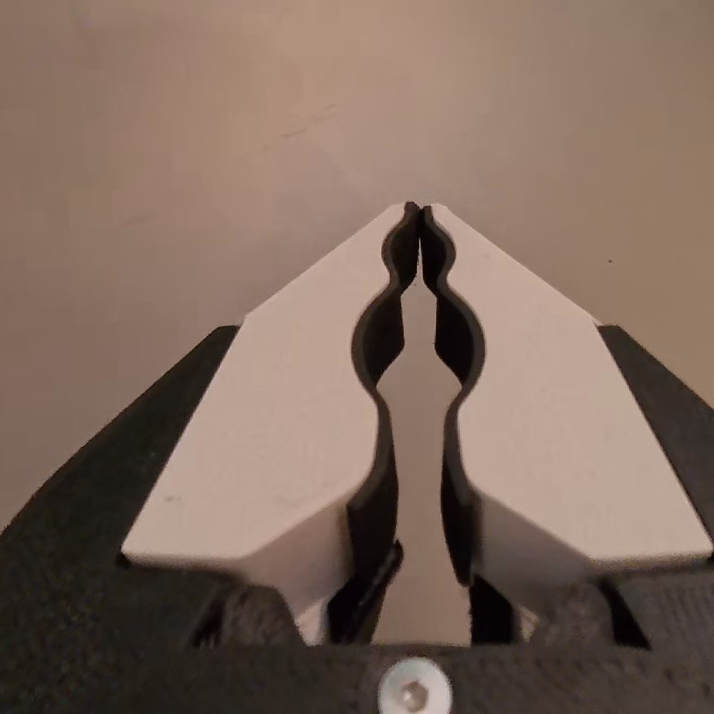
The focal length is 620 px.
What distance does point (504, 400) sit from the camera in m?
0.082

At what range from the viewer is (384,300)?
10.0cm

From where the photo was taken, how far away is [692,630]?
5.9cm

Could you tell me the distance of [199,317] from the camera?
19.9 centimetres

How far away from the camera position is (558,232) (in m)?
0.230

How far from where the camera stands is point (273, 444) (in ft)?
0.260

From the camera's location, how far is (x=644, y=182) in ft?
0.796
